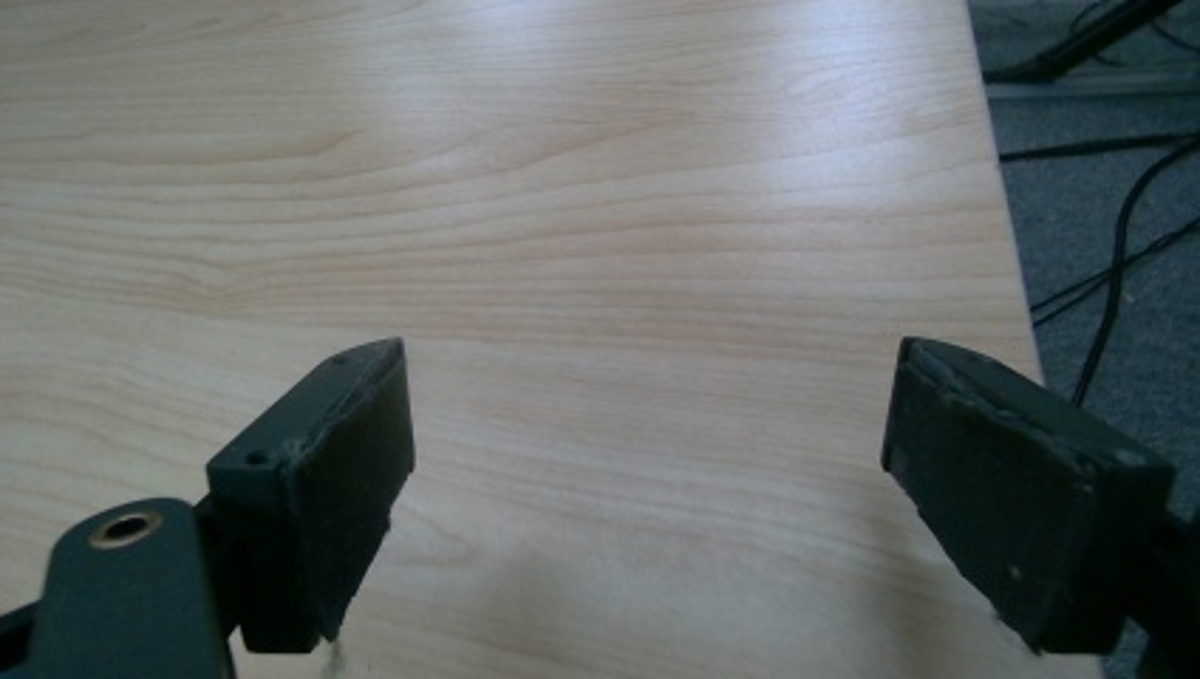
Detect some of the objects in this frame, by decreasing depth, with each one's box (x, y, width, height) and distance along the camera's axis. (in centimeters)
black cable: [999, 130, 201, 31], 126.9 cm
black cable: [1073, 139, 127, 268], 116.2 cm
black cable: [1030, 218, 170, 107], 109.8 cm

